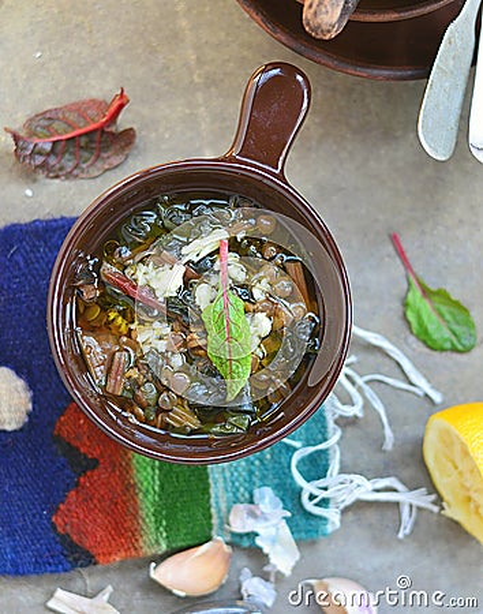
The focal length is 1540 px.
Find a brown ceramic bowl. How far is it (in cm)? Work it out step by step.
Pixel: (212, 175)
Opposite edges: (149, 456), (285, 66)
Span in pixels = √((285 − 149)² + (456 − 66)²) = 413 px
Real span ≈ 16.1 cm
Depth = focal length × real span ÷ span in pixels = 1540 × 16.1 ÷ 413 = 60.0 cm
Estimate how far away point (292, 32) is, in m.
0.627
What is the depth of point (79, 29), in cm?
68.8
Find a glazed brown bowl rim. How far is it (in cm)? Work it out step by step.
Pixel: (81, 234)
Opposite edges: (187, 463), (193, 160)
Span in pixels = √((193 − 187)² + (463 − 160)²) = 303 px
Real span ≈ 11.7 cm
Depth = focal length × real span ÷ span in pixels = 1540 × 11.7 ÷ 303 = 59.5 cm
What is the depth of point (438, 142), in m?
0.630
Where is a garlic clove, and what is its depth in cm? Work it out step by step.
Pixel: (194, 569)
Opposite edges: (157, 581), (231, 556)
Span in pixels = √((231 − 157)² + (581 − 556)²) = 78 px
Real span ≈ 3.4 cm
Depth = focal length × real span ÷ span in pixels = 1540 × 3.4 ÷ 78 = 67.1 cm
